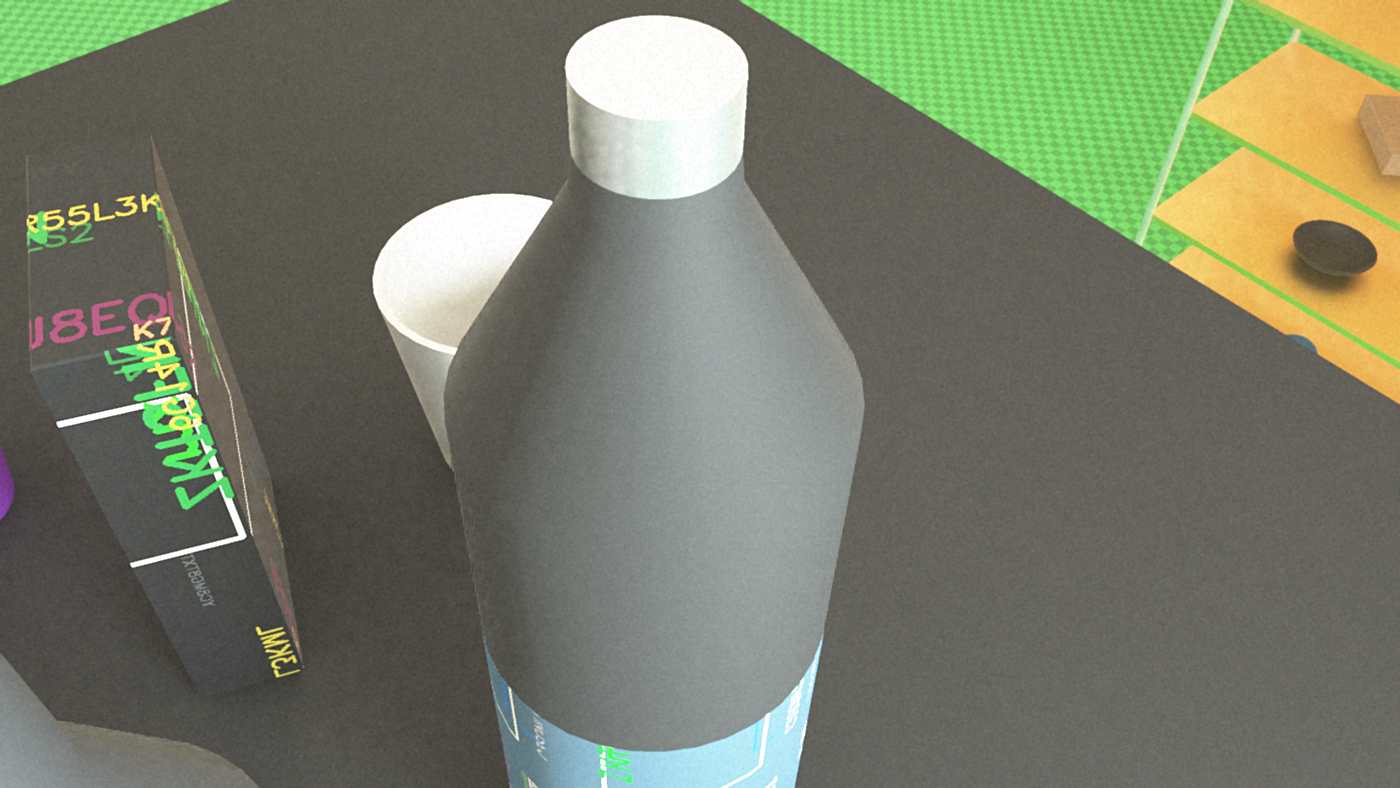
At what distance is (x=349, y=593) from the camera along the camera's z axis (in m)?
0.51

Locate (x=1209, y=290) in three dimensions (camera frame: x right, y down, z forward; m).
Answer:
(0.254, -0.052, 0.639)

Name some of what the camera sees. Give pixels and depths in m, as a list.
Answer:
- box [156, 408]: 0.366 m

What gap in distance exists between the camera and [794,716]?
0.32 metres

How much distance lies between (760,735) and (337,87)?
1.775 ft

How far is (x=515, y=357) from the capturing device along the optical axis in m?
0.24

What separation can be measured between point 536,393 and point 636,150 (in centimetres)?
5.3

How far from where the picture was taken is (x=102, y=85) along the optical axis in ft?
2.38

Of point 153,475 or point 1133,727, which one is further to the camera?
point 1133,727

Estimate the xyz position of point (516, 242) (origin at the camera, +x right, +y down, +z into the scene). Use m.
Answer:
(-0.076, -0.063, 0.533)

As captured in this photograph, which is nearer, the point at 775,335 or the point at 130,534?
the point at 775,335

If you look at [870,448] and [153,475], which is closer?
[153,475]

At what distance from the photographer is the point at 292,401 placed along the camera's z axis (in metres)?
0.57

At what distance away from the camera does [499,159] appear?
27.26 inches

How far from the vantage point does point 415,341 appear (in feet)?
1.53

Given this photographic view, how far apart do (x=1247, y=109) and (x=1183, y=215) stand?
0.14 m

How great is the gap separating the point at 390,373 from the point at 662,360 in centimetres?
38.3

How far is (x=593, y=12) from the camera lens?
2.601ft
